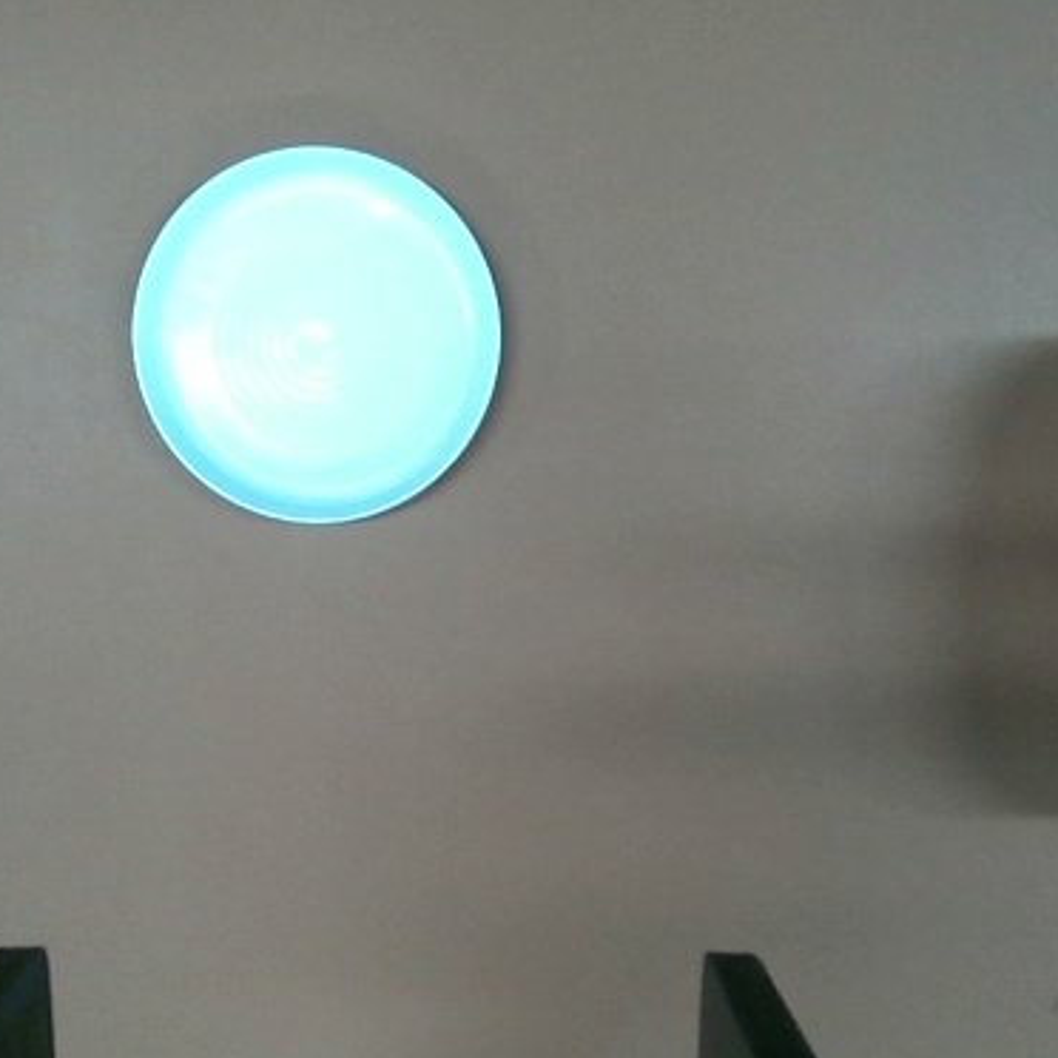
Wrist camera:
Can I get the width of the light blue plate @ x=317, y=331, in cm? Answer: About 18.6 centimeters.
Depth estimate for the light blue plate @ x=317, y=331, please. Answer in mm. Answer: Depth: 566 millimeters.
